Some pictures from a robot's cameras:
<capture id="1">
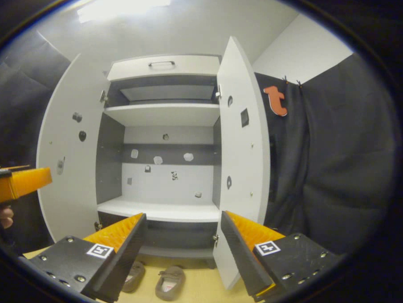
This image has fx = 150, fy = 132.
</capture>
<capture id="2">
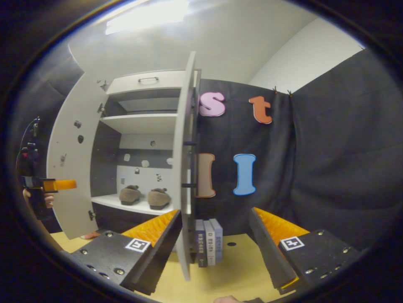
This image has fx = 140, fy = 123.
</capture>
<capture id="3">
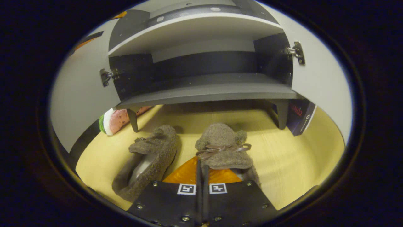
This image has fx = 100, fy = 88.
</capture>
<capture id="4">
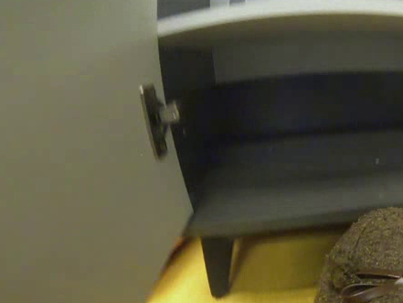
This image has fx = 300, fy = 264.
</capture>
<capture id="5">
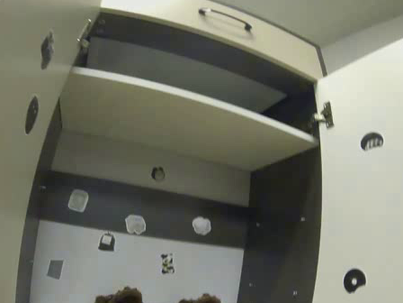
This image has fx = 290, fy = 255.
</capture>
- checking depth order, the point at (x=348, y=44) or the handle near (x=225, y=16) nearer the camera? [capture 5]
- the handle near (x=225, y=16)
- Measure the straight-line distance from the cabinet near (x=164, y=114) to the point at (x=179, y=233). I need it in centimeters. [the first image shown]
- 65.5 cm
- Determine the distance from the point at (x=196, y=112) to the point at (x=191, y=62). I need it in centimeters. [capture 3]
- 25.4 cm
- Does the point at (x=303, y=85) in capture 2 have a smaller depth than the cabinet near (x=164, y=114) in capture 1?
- no
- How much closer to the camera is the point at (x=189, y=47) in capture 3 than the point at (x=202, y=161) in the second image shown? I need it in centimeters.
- 53.8 cm
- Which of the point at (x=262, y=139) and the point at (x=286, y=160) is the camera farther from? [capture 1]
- the point at (x=286, y=160)
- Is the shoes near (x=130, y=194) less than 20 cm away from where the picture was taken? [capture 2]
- no
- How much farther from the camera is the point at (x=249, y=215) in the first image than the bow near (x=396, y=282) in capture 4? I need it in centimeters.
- 13.2 cm
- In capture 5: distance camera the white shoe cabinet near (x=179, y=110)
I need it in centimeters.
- 49.6 cm
